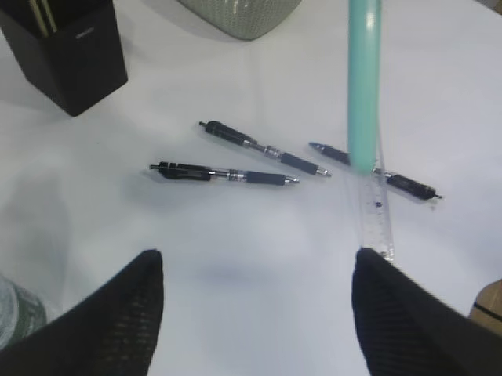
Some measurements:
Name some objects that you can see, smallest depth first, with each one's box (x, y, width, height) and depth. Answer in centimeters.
- black box: [0, 0, 128, 116], 34.9 cm
- black pen: [150, 161, 150, 25], 36.5 cm
- clear plastic ruler: [358, 140, 37, 122], 38.4 cm
- black pen: [199, 121, 132, 56], 39.8 cm
- black pen: [309, 143, 133, 58], 40.1 cm
- gray woven basket: [179, 0, 122, 40], 44.5 cm

